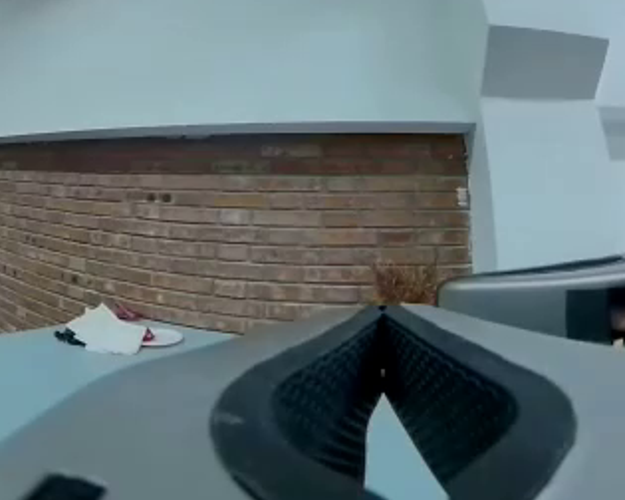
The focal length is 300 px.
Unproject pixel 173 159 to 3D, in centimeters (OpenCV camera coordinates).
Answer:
(-53.2, -31.2, 107.9)

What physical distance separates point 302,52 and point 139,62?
664 millimetres

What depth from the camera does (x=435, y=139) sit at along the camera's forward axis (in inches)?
35.11

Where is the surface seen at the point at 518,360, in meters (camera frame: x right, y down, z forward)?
(0.048, 0.030, 0.064)

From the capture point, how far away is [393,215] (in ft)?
3.045

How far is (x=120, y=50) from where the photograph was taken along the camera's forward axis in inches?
39.06

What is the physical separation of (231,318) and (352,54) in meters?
0.953

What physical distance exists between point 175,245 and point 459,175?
3.313 ft

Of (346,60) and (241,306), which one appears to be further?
(241,306)

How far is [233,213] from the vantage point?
3.386 feet

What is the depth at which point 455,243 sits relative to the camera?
892 millimetres

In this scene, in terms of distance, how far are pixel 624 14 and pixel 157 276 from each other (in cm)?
212.3

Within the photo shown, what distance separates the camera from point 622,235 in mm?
712

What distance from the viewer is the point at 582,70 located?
1.781ft

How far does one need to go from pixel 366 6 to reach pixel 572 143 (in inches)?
32.83

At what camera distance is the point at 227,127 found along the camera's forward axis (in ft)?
3.040

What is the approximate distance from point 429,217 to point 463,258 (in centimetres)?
17.3

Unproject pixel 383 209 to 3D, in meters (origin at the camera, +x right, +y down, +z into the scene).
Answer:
(0.225, -0.125, 0.934)

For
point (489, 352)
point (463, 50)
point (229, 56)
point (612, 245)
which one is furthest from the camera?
point (229, 56)

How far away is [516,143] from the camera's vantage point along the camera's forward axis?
0.665 m

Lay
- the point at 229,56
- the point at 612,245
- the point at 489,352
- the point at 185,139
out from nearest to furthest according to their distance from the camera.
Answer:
the point at 489,352 < the point at 612,245 < the point at 229,56 < the point at 185,139

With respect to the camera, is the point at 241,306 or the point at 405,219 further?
the point at 241,306

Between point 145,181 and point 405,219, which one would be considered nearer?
point 405,219
